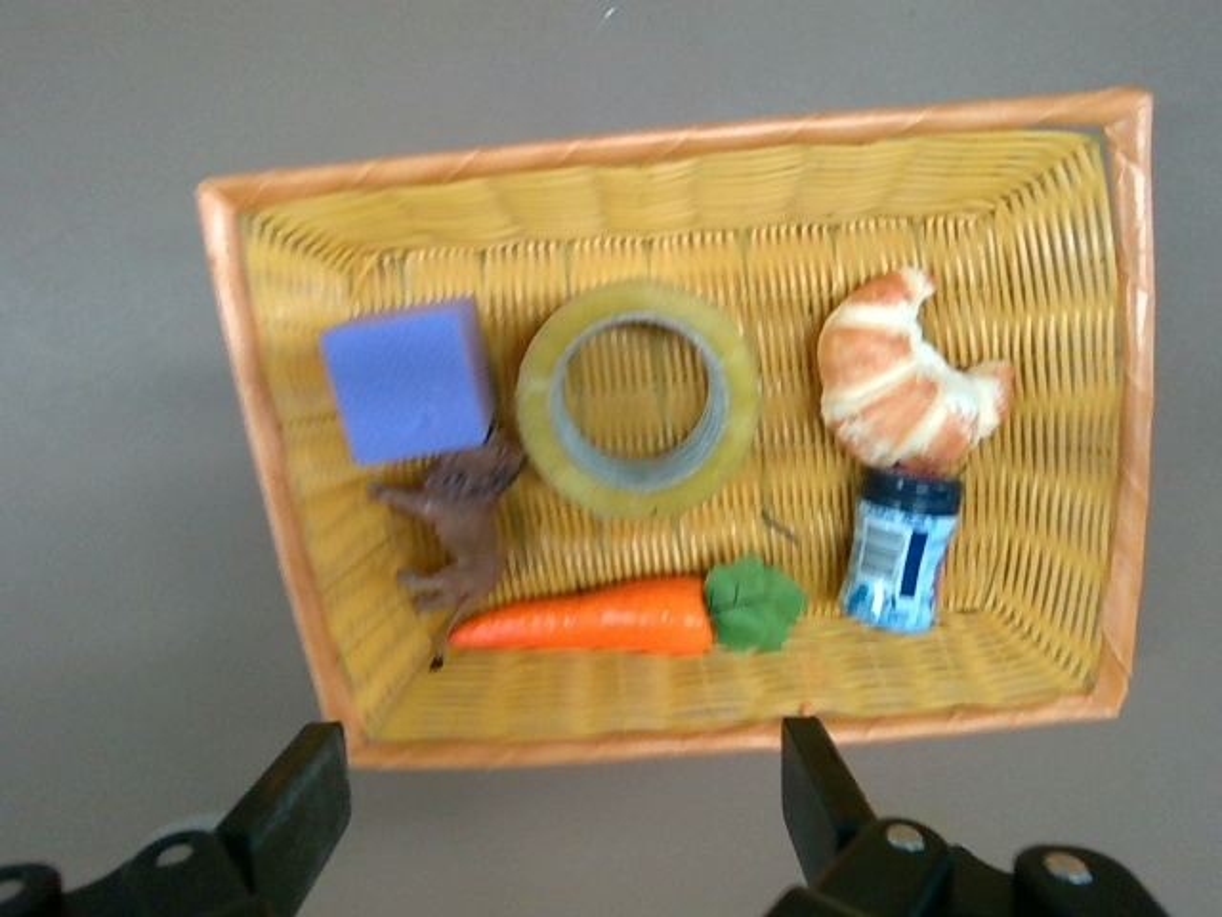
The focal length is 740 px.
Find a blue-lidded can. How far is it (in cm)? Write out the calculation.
Position in the image: (905, 511)
Edges: (885, 627), (914, 477)
Span in pixels = sqrt((914 - 885)^2 + (627 - 477)^2) = 153 px
Actual span ≈ 7.5 cm
Distance from the camera = focal length * actual span / span in pixels = 740 * 7.5 / 153 = 36.3 cm
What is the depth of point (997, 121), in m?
0.29
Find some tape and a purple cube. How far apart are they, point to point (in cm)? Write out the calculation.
Tape: pixel (613, 486), depth ≈ 34.9 cm
Purple cube: pixel (409, 367), depth ≈ 31.8 cm
Difference across the image ≈ 10.2 cm
Depth difference = 34.9 - 31.8 = 3.1 cm
Total distance = sqrt(difference across the image^2 + depth difference^2) = sqrt(10.2^2 + 3.1^2) = 10.7 cm
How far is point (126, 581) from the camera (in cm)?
41.7
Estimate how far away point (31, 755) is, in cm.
44.1
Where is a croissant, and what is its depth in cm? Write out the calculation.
Position in the image: (898, 405)
Edges: (838, 308), (967, 451)
Span in pixels = sqrt((967 - 838)^2 + (451 - 308)^2) = 193 px
Actual span ≈ 9.1 cm
Distance from the camera = focal length * actual span / span in pixels = 740 * 9.1 / 193 = 34.9 cm
